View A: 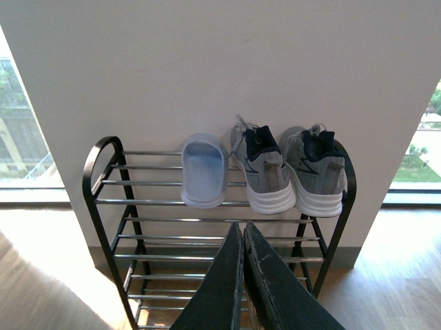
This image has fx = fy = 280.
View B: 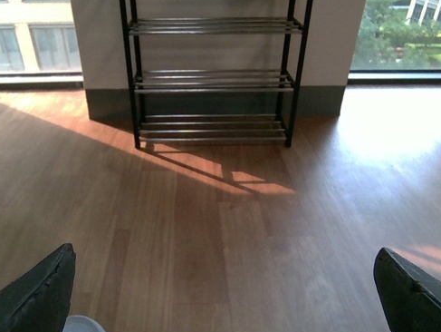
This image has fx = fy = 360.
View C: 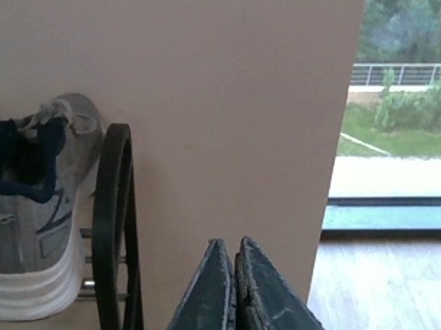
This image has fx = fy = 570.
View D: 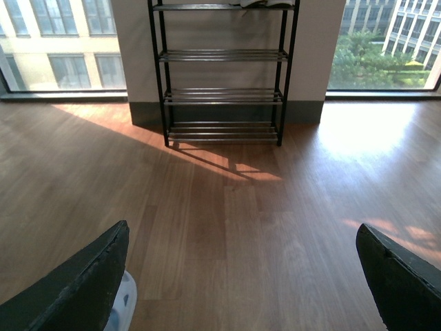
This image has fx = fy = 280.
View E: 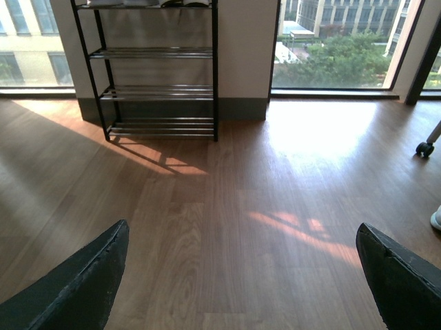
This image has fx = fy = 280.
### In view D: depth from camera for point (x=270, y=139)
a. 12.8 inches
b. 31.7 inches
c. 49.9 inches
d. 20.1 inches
c

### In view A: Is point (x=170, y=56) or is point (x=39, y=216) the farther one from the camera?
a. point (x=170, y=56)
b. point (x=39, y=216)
b

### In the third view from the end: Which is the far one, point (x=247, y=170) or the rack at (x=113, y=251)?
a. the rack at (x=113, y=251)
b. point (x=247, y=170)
b

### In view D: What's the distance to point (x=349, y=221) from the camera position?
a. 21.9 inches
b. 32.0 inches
b

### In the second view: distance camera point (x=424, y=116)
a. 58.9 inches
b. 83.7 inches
a

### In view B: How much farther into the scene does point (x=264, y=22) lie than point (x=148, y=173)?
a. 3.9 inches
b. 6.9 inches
b

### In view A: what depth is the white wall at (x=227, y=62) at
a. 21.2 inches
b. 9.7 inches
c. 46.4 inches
a

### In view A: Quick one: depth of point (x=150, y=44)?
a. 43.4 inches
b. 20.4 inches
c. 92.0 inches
b

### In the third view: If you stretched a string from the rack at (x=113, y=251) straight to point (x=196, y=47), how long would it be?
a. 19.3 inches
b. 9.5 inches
b

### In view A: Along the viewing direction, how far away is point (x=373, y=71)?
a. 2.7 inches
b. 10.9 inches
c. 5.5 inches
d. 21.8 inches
d

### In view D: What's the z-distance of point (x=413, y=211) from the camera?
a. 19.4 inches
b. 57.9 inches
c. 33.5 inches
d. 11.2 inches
c

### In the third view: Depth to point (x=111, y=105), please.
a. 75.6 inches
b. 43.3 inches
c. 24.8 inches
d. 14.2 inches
c

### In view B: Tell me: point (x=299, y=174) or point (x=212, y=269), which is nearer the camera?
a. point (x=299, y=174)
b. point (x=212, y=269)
b

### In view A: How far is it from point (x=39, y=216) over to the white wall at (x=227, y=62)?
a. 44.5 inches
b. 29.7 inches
a

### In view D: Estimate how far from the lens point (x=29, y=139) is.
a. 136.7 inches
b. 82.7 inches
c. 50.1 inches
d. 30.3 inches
c

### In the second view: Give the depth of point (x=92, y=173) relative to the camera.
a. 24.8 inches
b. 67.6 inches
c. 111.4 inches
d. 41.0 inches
d

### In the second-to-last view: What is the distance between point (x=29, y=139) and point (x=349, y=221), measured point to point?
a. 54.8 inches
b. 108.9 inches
a

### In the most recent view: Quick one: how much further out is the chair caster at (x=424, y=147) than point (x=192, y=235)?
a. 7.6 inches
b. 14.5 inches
b

